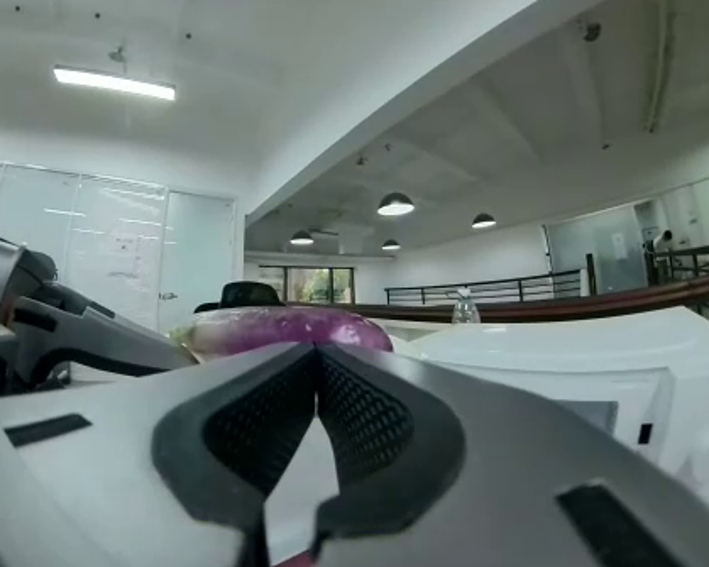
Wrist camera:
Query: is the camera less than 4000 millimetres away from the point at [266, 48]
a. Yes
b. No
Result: a. Yes
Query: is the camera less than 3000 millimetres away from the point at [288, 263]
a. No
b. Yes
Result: a. No
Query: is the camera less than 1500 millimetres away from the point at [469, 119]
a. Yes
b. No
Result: b. No
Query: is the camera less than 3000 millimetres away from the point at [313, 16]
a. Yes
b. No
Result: a. Yes
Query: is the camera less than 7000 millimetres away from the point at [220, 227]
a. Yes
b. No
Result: a. Yes
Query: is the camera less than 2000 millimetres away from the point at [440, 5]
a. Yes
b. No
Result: a. Yes
